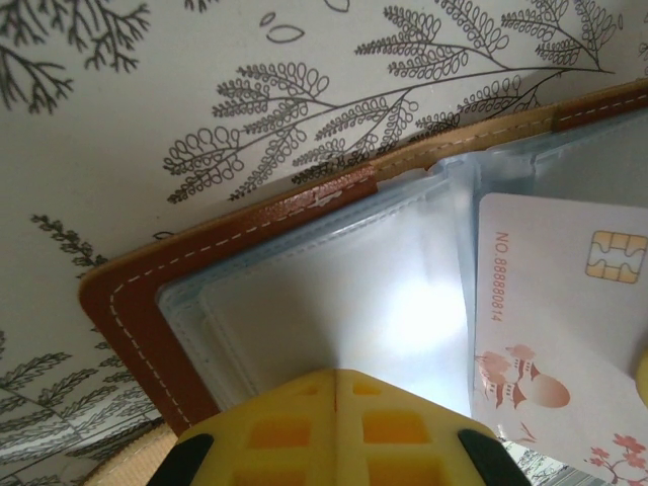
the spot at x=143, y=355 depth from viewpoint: 7.4 centimetres
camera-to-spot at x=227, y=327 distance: 7.7 centimetres
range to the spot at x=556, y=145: 8.4 centimetres
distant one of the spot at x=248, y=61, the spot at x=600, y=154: the spot at x=600, y=154
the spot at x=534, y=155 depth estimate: 8.3 centimetres
